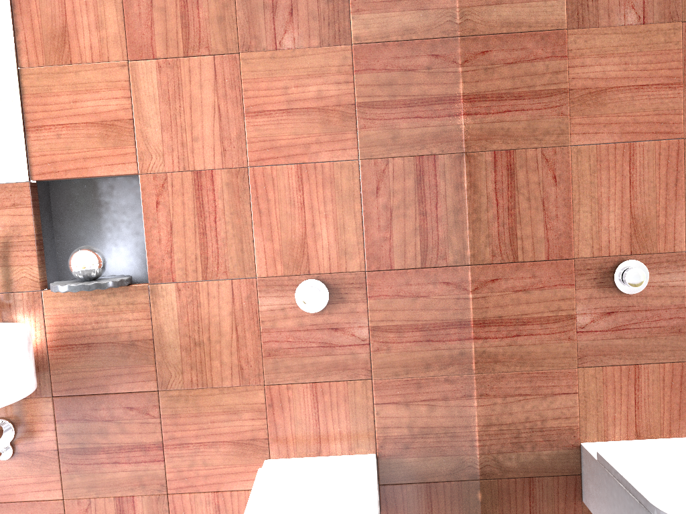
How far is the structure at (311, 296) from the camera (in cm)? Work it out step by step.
Edges: (294, 296), (329, 296)
Actual size ≈ 10.0 cm
Apparent size = 329 - 294 = 35 px
Focal length ≈ 590 px
Distance = focal length * actual size / apparent size = 590 * 10.0 / 35 = 168.6 cm
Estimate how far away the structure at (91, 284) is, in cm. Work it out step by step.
Edges: (50, 287), (132, 280)
Actual size ≈ 24.0 cm
Apparent size = sqrt((132 - 50)^2 + (287 - 280)^2) = 82 px
Distance = focal length * actual size / apparent size = 590 * 24.0 / 82 = 172.7 cm
